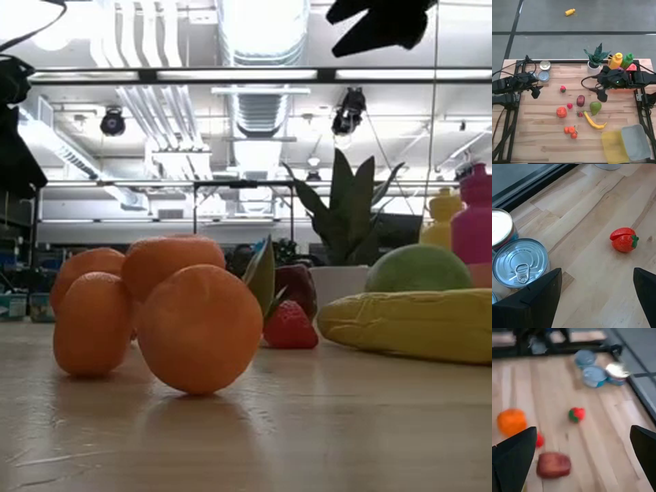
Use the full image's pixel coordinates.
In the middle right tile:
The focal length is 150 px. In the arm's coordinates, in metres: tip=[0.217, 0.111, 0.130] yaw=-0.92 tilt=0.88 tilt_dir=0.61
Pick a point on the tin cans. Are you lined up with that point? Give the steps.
Tin cans: pixel (520, 263)
Where the gripper would land if it went straight down: (587, 305)
Offset right in the image ~ -0.107 m
Offset up in the image ~ 0.056 m
Image right, in the arm's axes = (cos(yaw), sin(yaw)) = (cos(-0.92), sin(-0.92)) = (0.606, -0.796)
Image up, in the arm's axes = (-sin(yaw), cos(yaw)) = (0.796, 0.606)
Move = offset right * image right + offset up * image up = -0.107 * (0.606, -0.796) + 0.056 * (0.796, 0.606) = (-0.020, 0.119) m
Goal = tip + move = (0.217, 0.111) + (-0.020, 0.119) = (0.197, 0.230) m
Length of the move = sqrt((-0.020)**2 + 0.119**2) = 0.121 m
Lined up (within 0.02 m)? 0.121 >= 0.02, so no
